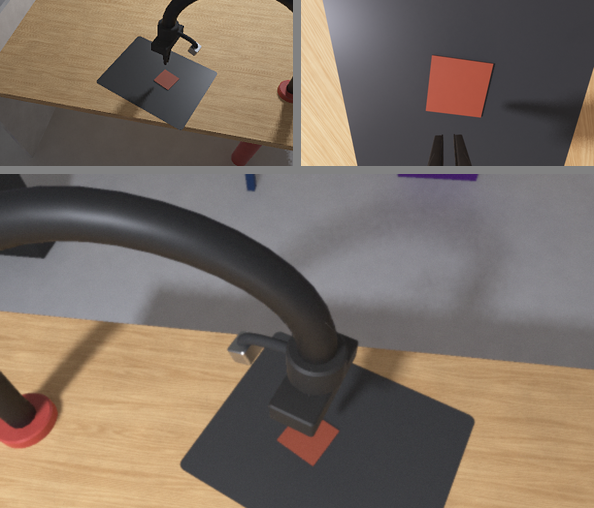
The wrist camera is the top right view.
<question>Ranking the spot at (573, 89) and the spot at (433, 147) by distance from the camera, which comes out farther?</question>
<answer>the spot at (573, 89)</answer>
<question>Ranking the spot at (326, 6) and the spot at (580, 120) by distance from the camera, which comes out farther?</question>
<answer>the spot at (580, 120)</answer>
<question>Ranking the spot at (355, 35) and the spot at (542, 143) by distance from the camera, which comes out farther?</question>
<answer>the spot at (542, 143)</answer>
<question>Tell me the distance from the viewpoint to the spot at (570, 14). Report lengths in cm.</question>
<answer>17.7 cm</answer>
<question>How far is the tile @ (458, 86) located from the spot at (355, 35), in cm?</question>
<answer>12.4 cm</answer>
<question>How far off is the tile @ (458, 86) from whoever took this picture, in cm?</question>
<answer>19.9 cm</answer>
